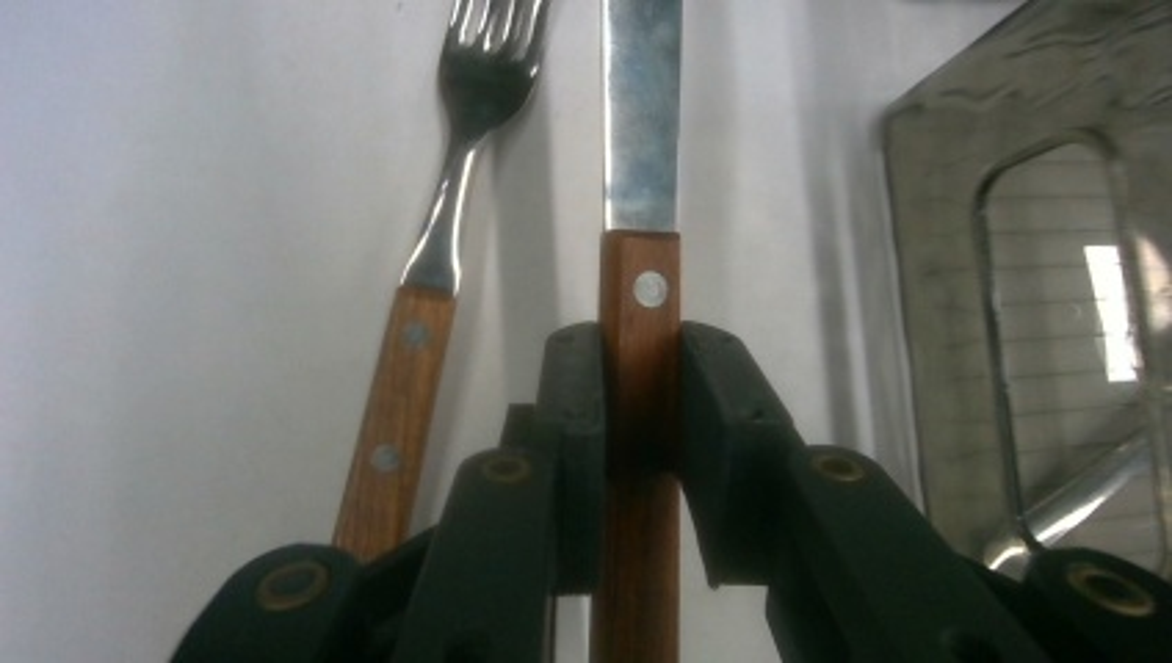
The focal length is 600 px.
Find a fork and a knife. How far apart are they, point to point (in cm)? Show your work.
Fork: pixel (493, 40), depth ≈ 15.3 cm
Knife: pixel (637, 600), depth ≈ 8.6 cm
Gap across the image ≈ 11.7 cm
Depth gap = 15.3 − 8.6 = 6.7 cm
Straight-line distance = √(gap across the image² + depth gap²) = √(11.7² + 6.7²) = 13.5 cm
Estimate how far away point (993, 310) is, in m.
0.134
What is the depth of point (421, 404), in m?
0.132
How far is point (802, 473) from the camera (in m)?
0.065
